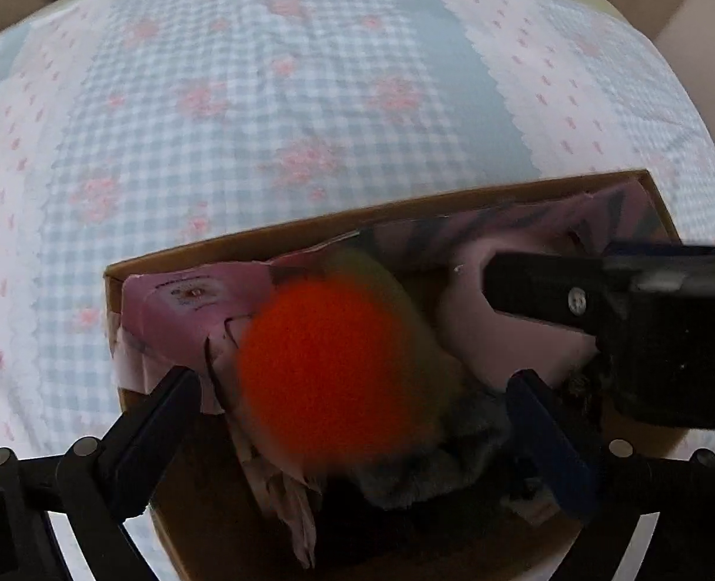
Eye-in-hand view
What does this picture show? A robot gripper is positioned over an open cardboard box holding a fuzzy orange ball and other soft-looking items, on a blue, white and pink patterned cloth.
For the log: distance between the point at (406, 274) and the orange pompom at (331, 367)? Approximately 4.0 inches
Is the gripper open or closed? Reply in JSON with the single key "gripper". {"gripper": "open"}
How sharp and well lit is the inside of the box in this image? The inside of the box is dim, and some of its contents look blurred.
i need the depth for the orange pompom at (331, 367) Approximately 5.2 inches
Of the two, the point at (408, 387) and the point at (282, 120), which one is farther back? The point at (282, 120)
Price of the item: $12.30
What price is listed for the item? $12.30
